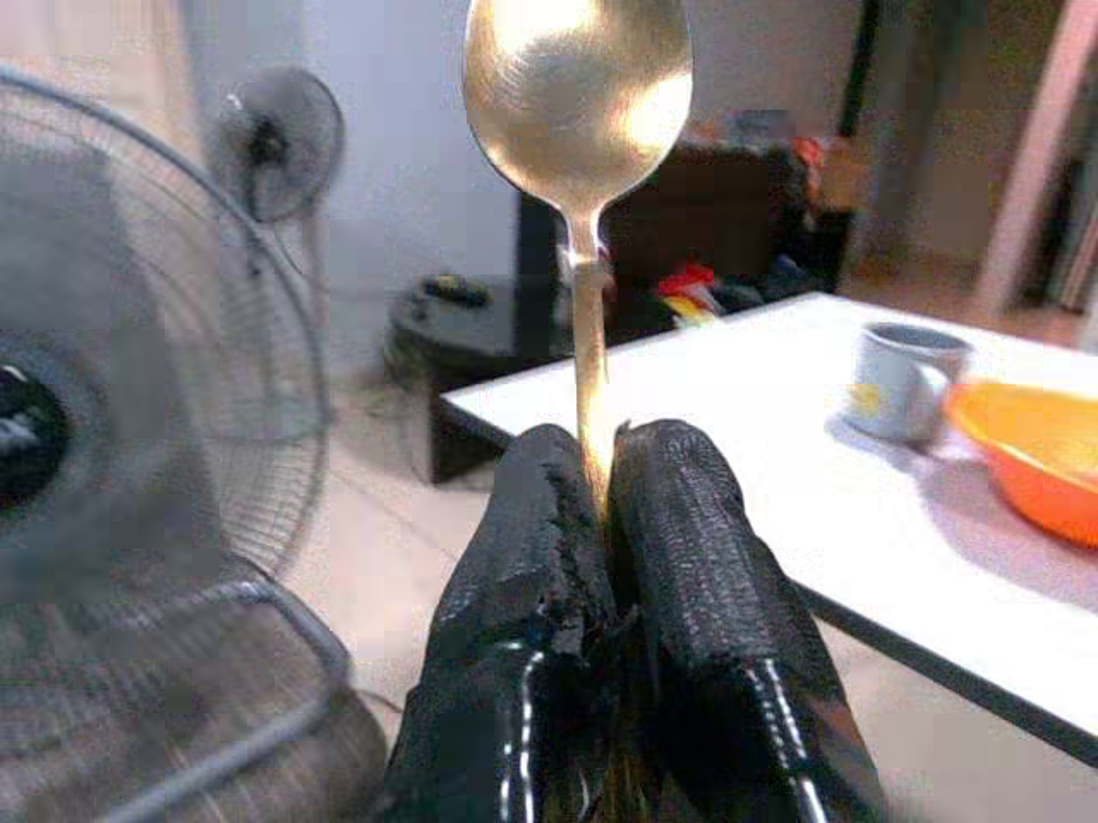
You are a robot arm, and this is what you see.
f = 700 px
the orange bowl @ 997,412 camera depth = 44.4cm
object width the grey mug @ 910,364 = 5.8cm
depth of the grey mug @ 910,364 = 46.3cm
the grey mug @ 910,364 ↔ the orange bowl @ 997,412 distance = 5.9cm
